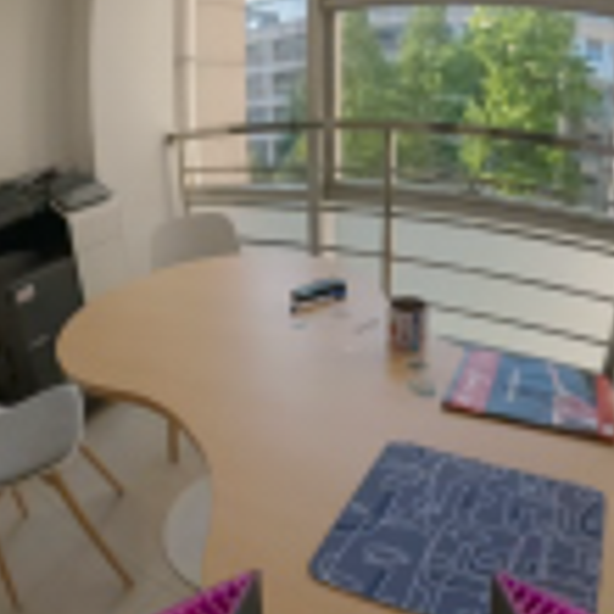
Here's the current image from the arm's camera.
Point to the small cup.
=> (404, 326)
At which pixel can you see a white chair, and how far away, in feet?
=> (2, 438), 3.9 ft
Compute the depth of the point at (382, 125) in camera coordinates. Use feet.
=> 7.0 ft
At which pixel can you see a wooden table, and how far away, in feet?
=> (253, 477), 1.9 ft
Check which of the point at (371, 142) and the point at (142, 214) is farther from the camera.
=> the point at (142, 214)
